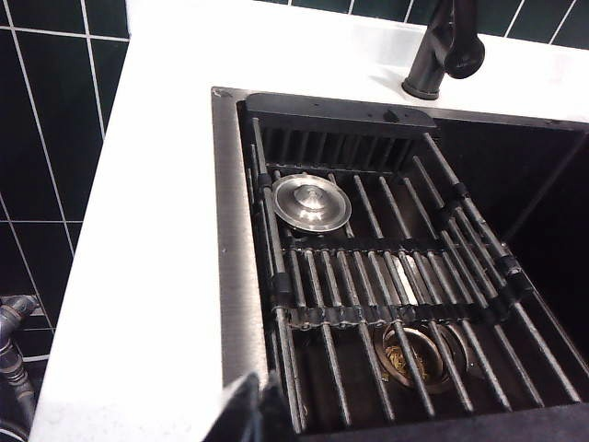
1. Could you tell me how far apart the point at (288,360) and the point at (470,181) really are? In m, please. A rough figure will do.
about 0.41 m
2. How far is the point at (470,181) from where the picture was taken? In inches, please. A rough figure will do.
about 22 in
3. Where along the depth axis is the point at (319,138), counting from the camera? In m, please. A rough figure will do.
about 0.46 m
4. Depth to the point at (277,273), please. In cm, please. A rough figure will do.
about 29 cm
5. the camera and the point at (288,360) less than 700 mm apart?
yes
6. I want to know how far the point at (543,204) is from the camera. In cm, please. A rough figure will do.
about 59 cm
